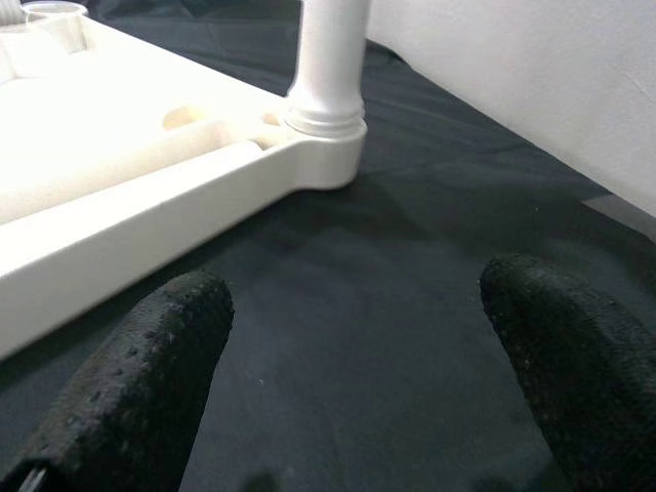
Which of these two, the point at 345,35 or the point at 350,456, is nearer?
the point at 350,456

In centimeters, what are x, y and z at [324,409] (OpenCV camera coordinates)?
(-0.3, 6.3, 16.3)

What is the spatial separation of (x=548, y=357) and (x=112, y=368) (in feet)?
0.24

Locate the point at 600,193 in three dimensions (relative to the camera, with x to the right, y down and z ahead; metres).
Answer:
(0.216, -0.046, 0.331)

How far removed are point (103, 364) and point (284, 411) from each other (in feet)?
0.36

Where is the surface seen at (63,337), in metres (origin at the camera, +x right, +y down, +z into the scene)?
(-0.113, 0.037, 0.175)

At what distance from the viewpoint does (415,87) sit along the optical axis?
470 millimetres

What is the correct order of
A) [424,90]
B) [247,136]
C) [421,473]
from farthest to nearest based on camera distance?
[424,90] > [247,136] > [421,473]

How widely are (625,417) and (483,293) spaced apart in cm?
4.4

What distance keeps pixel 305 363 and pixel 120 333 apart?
11.9cm

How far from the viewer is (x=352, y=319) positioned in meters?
0.20

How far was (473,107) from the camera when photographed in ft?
1.45

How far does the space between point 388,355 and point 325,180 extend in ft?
0.42

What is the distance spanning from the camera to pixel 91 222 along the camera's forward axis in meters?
0.18

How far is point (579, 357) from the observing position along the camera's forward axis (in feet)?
0.23

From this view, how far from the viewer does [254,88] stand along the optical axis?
0.894 feet

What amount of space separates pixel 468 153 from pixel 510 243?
4.80 inches

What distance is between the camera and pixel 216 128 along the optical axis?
0.26 metres

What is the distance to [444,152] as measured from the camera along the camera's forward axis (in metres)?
0.35

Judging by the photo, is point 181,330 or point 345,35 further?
point 345,35

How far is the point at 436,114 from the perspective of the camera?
41.2 cm

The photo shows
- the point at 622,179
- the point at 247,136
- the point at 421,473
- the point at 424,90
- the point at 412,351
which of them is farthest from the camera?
the point at 424,90

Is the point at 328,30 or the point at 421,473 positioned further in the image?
the point at 328,30
